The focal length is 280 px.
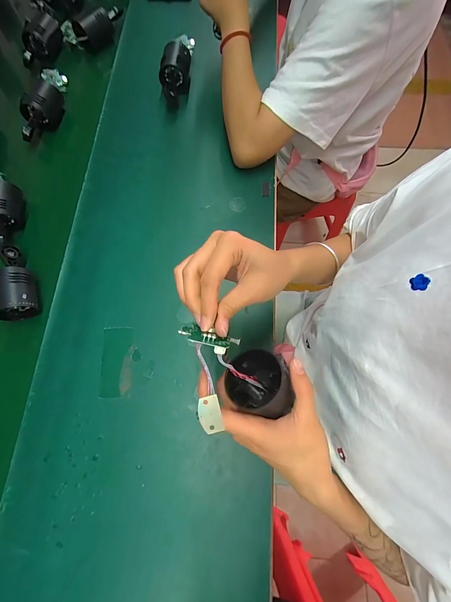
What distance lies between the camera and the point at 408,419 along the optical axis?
8.51 inches

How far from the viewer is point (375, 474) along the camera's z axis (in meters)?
0.234

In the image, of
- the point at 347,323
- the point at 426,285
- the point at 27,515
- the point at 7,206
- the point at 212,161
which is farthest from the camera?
the point at 212,161

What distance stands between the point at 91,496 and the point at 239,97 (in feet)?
2.020

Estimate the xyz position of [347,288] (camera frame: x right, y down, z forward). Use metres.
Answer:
(0.123, -0.013, 0.280)

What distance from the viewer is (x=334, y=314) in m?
0.295

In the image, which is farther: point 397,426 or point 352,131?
point 352,131

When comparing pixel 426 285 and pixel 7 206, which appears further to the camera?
pixel 7 206

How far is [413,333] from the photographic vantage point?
0.220 metres

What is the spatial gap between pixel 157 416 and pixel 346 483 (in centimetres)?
24.3

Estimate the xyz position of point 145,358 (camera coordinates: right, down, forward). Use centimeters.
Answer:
(-11.8, 8.5, 40.9)

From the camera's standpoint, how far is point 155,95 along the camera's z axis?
0.593 metres

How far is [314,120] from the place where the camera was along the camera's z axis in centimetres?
46.2

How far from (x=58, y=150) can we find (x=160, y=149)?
30.6cm

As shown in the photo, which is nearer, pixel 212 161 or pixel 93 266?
pixel 93 266

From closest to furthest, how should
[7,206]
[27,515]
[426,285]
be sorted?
[426,285] < [27,515] < [7,206]

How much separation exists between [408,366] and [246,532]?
0.293m

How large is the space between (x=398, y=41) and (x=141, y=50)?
584 millimetres

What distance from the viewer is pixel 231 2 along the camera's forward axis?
468mm

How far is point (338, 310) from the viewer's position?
0.289 meters

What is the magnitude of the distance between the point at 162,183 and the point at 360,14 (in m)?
0.362

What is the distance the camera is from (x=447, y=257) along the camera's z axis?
20.5 centimetres

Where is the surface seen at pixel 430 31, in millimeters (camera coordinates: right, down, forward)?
(320, -422, 435)
